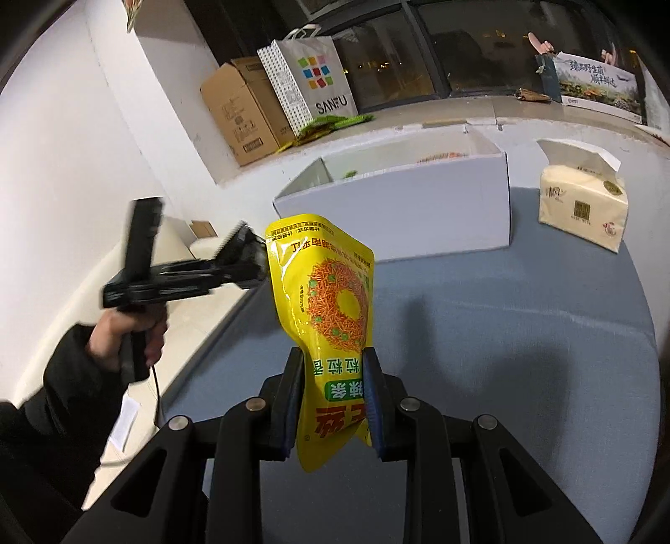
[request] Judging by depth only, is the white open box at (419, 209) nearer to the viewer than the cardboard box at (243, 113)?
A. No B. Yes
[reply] B
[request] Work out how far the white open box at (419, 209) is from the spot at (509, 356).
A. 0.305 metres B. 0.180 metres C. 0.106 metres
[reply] B
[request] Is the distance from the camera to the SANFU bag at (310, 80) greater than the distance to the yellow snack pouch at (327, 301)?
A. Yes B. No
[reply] A
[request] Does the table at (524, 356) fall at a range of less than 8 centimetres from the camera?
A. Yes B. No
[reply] B
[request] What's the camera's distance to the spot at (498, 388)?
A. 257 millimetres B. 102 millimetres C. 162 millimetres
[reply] C
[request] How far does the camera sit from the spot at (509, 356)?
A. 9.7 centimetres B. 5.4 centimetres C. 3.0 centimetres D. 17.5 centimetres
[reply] D
